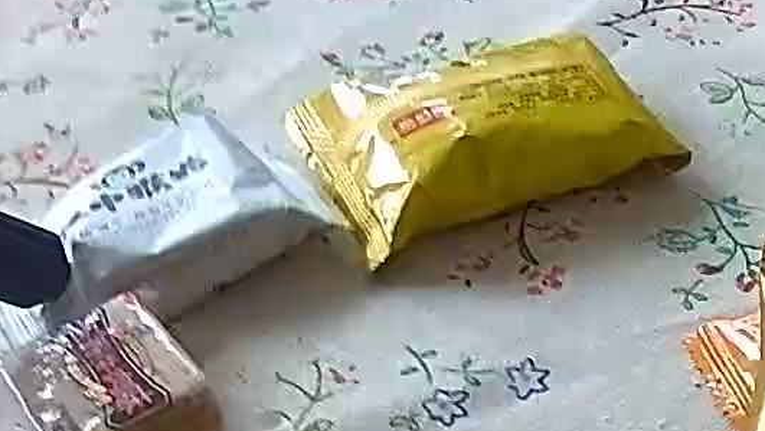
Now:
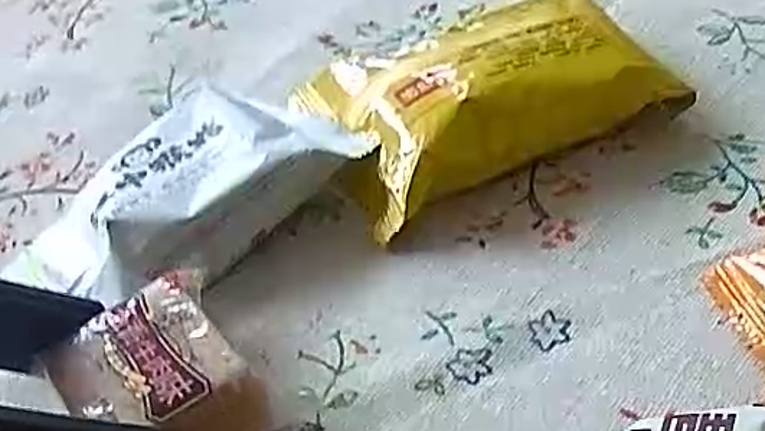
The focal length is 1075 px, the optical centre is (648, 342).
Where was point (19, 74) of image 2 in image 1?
[21, 59]
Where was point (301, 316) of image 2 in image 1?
[282, 339]
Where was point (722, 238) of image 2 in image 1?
[707, 301]
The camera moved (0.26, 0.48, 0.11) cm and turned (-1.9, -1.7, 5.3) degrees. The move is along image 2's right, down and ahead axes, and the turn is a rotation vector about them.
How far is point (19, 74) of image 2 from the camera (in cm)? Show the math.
In image 1: (21, 59)
Lens distortion: too large to triangulate
Depth ≈ 30.3 cm
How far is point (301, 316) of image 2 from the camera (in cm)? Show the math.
In image 1: (282, 339)
Lens distortion: too large to triangulate
Depth ≈ 22.7 cm
